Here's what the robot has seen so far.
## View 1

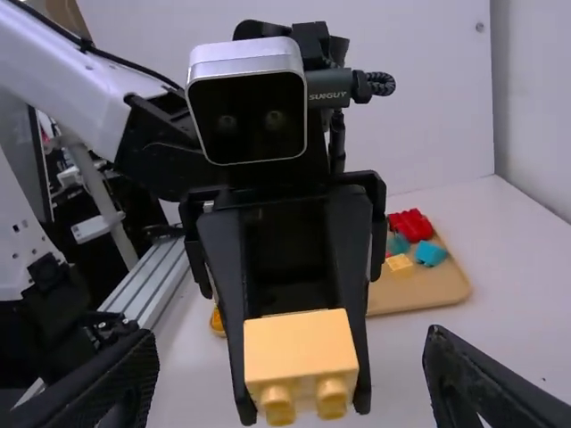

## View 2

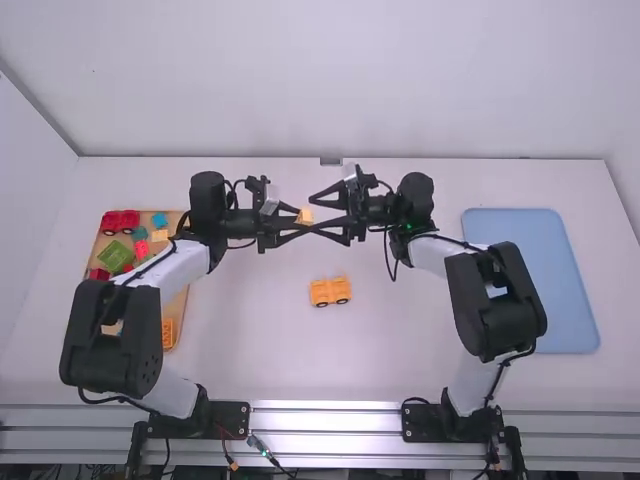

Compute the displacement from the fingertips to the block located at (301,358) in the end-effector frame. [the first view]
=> 0.1 inches right; 0.2 inches down; 0.0 inches forward
